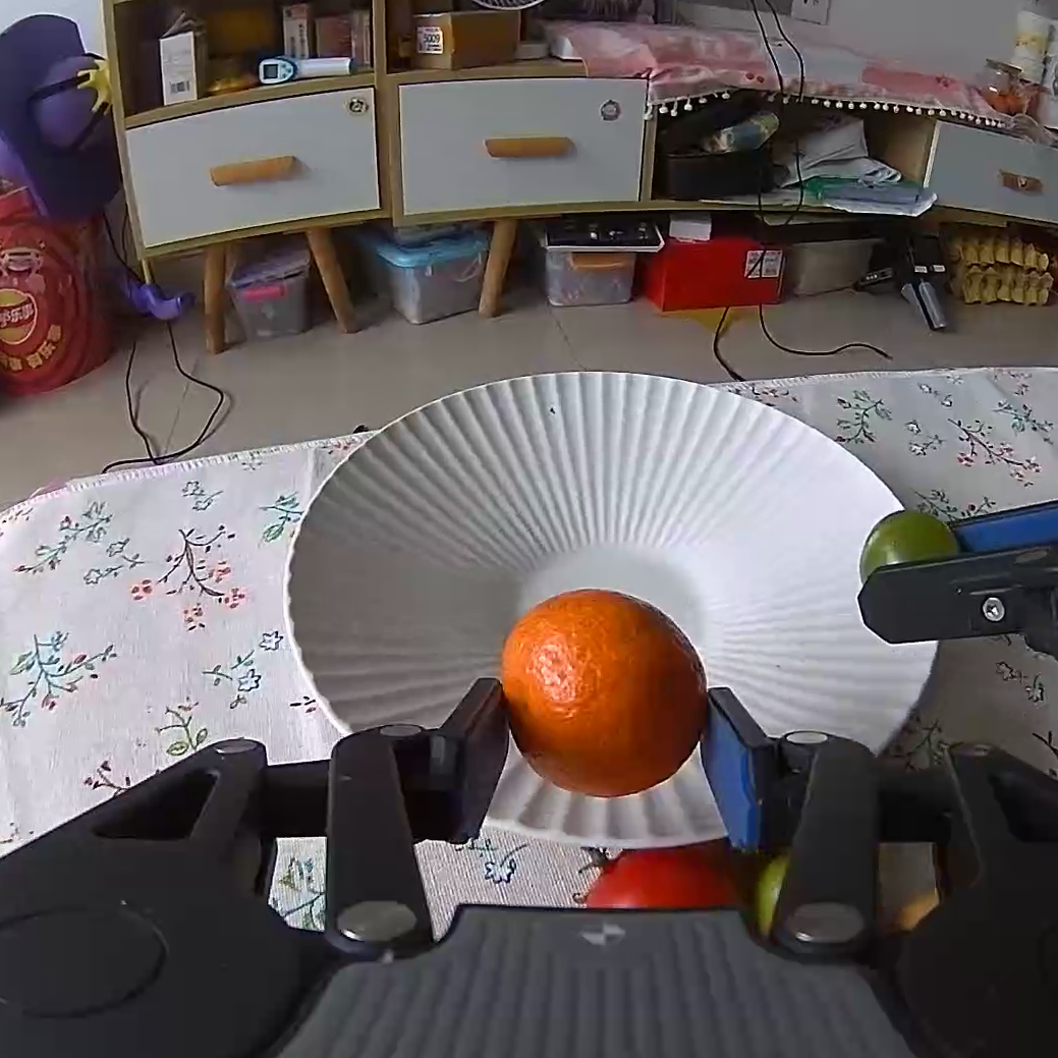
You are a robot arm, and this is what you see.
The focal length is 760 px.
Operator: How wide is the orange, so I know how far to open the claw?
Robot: 3.7 cm.
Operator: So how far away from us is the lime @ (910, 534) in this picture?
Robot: 16.9 cm.
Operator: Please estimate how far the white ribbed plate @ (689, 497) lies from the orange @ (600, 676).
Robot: 16.4 cm.
